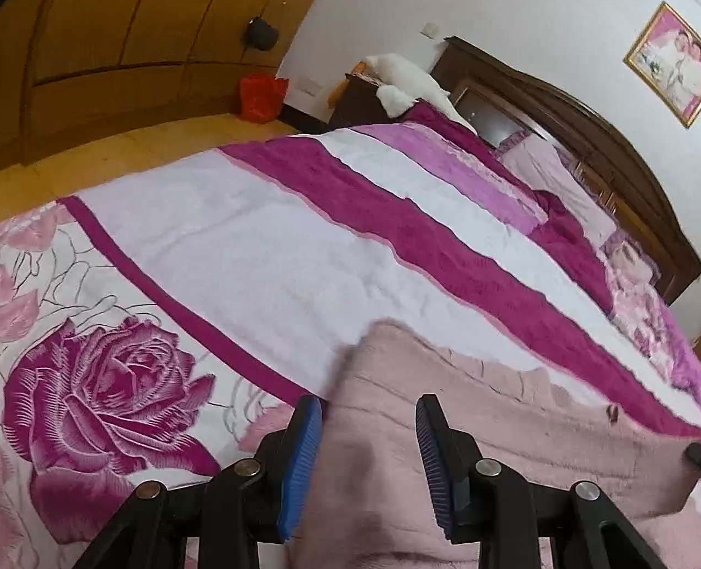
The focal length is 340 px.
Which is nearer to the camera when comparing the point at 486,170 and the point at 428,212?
the point at 428,212

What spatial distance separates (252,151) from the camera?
1.356 ft

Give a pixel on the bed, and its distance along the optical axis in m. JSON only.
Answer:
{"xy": [272, 256], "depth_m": 0.259}

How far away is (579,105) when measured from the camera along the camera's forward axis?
4.252 ft

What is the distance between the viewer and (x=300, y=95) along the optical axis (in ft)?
6.356

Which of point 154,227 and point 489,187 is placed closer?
point 154,227

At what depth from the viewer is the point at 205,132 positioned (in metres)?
1.489

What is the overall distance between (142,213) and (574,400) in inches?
17.99

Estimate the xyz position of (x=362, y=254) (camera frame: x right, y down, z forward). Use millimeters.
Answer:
(11, -28, 317)

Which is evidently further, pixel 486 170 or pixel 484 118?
pixel 484 118

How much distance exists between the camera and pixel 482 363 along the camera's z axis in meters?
0.251

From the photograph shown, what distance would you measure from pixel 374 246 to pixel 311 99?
198.7 centimetres

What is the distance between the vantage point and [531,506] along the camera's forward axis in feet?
0.176

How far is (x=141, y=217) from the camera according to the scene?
22.8 centimetres

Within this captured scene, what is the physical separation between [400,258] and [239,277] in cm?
17.6

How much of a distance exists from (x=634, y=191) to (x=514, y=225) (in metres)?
1.402

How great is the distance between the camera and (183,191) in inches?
10.93

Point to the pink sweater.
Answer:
(485, 443)

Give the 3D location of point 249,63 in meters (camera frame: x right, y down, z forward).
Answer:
(-0.599, -1.303, 1.607)
